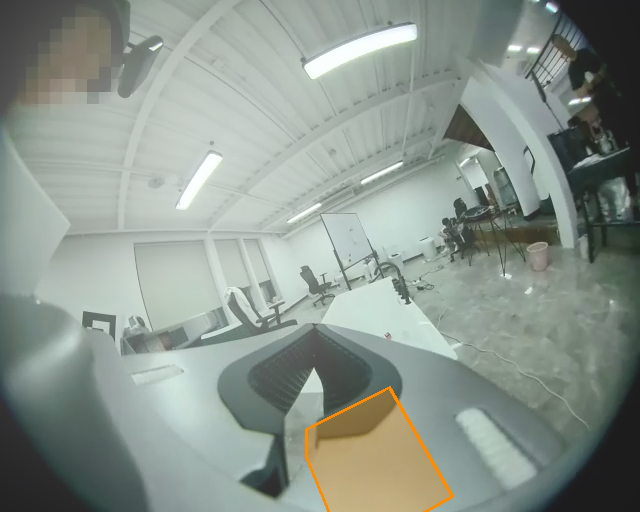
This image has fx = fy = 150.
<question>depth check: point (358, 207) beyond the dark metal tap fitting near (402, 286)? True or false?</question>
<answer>true</answer>
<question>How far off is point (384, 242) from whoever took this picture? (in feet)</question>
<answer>14.6</answer>
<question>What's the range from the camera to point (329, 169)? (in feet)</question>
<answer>10.1</answer>
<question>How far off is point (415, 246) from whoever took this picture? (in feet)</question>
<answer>13.5</answer>
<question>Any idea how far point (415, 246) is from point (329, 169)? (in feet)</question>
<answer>10.9</answer>
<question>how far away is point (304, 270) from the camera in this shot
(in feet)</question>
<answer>13.3</answer>
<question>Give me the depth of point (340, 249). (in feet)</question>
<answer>6.8</answer>
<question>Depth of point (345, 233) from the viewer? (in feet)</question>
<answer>7.7</answer>
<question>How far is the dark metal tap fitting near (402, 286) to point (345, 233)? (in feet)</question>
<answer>5.1</answer>
